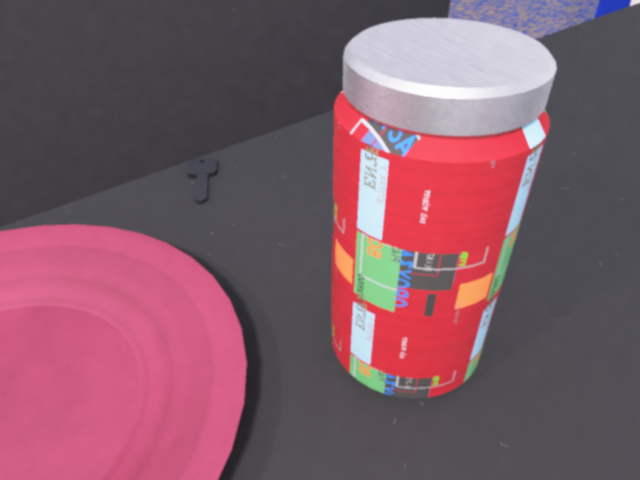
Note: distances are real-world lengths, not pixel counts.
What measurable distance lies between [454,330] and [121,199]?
24.3 centimetres

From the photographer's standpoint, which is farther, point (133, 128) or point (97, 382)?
point (133, 128)

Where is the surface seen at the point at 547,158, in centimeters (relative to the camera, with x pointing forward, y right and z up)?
(38.3, 16.7, 6.0)

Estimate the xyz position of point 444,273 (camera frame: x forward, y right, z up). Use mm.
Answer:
(174, 42, -11)

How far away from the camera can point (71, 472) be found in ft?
0.650

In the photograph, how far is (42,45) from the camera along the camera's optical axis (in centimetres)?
59.6

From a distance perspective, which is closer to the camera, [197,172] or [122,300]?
[122,300]

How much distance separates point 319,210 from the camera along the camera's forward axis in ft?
1.097

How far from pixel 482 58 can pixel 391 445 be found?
0.149 meters

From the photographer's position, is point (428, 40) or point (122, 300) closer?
point (428, 40)

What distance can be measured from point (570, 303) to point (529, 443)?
0.294ft

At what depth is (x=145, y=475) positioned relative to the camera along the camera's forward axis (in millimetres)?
191

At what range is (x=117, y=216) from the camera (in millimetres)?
330

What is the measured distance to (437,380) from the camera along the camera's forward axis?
0.702 ft

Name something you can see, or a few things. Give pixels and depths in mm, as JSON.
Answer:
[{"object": "jar", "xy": [429, 194], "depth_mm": 155}]

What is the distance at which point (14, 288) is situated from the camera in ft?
0.884

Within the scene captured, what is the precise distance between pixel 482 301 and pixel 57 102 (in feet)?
2.022

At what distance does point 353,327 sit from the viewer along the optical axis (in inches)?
8.27
